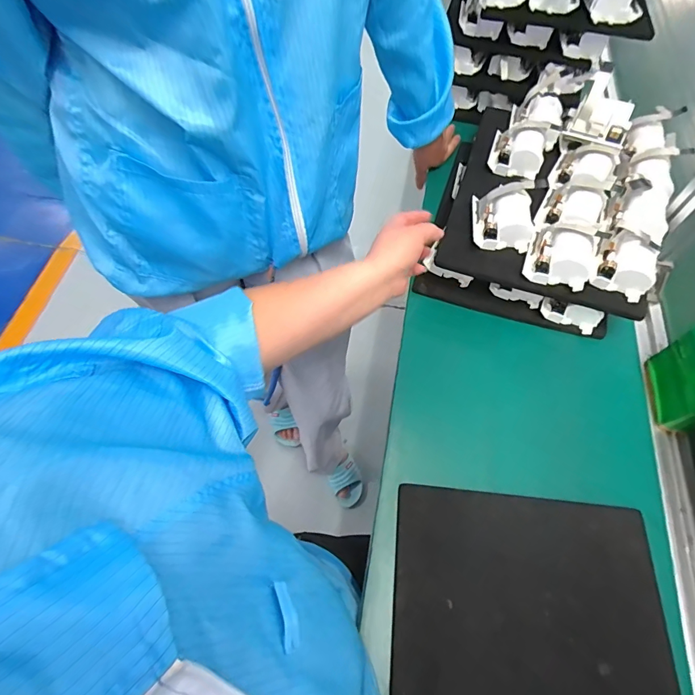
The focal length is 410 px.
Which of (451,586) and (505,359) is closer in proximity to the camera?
(451,586)

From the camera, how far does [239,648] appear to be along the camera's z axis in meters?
0.221

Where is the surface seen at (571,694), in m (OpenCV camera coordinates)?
(0.195, 0.302, 0.353)

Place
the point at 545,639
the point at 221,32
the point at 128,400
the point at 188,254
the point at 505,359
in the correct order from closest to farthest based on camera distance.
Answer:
1. the point at 128,400
2. the point at 221,32
3. the point at 545,639
4. the point at 188,254
5. the point at 505,359

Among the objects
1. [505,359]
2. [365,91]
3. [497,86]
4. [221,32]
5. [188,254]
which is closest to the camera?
[221,32]

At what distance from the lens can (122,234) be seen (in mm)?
478

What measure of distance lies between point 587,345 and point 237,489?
19.34 inches

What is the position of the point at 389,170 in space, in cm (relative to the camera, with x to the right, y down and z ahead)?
(12.7, -54.2, 123.8)

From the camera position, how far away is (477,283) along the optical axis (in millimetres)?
556

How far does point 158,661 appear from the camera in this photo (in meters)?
0.160

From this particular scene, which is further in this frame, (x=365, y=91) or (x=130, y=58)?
(x=365, y=91)

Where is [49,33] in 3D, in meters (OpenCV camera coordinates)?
(-0.273, -0.288, 0.371)

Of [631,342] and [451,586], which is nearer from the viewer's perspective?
[451,586]

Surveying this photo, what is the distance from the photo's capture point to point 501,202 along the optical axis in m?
0.520

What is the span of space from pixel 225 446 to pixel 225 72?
31.0 cm

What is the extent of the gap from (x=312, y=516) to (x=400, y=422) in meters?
0.784

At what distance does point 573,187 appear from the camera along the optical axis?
530mm

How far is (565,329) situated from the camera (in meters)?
0.532

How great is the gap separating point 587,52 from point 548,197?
0.303 m

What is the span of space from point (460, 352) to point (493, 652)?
33.0 centimetres

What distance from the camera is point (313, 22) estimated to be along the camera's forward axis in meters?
0.365

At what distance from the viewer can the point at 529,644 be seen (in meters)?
0.374

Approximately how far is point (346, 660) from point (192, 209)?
0.434 meters
